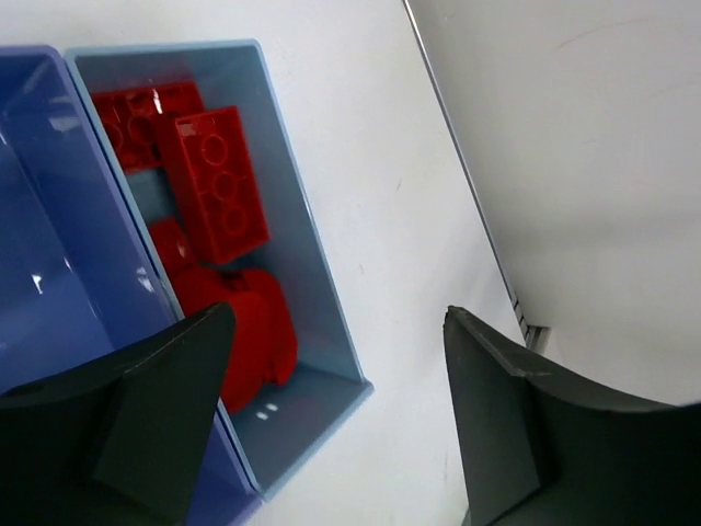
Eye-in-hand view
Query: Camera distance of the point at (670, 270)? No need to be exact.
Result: ~474 mm
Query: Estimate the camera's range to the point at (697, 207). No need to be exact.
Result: ~418 mm
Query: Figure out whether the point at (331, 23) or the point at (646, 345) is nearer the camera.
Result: the point at (331, 23)
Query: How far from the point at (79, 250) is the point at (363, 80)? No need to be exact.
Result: ~245 mm
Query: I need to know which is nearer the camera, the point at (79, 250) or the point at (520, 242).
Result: the point at (79, 250)
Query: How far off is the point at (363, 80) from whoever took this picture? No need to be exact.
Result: ~333 mm
